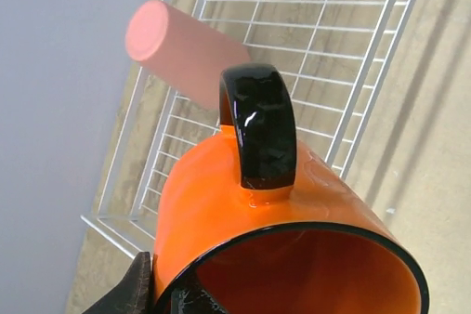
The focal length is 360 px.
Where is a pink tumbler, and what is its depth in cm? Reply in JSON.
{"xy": [176, 46], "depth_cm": 34.5}
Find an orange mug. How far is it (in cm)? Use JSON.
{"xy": [281, 243], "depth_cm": 17.7}
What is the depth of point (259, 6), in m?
0.475
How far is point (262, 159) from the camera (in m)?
0.097
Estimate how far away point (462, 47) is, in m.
0.330
